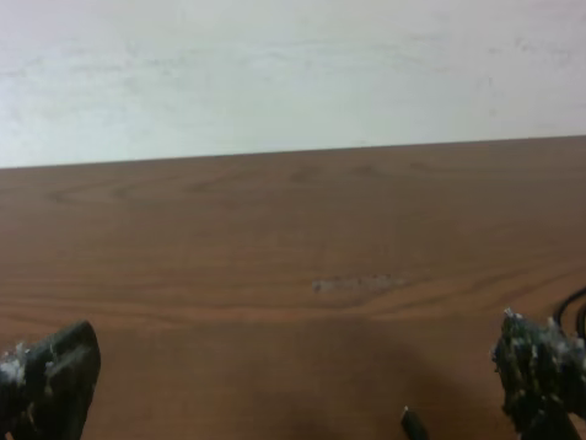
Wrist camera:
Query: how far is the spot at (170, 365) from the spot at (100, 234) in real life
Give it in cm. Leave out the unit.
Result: 21.9
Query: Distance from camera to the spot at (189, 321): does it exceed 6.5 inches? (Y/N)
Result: Y
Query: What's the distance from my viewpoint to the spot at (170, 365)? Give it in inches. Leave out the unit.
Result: 11.5
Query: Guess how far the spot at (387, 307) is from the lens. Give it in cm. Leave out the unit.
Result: 33.0
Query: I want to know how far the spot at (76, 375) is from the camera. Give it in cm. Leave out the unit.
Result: 8.4
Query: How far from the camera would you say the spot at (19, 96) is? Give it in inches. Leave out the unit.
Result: 22.2
